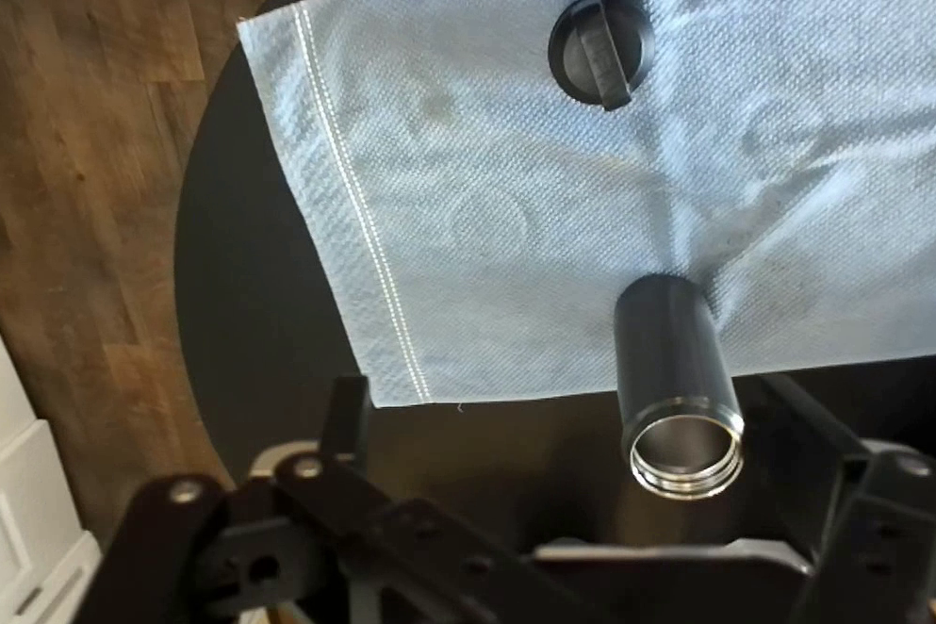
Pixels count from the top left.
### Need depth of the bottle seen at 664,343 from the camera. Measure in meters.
About 0.537 meters.

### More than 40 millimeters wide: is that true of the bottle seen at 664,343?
yes

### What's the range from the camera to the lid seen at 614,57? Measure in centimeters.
The depth is 47.1 centimeters.

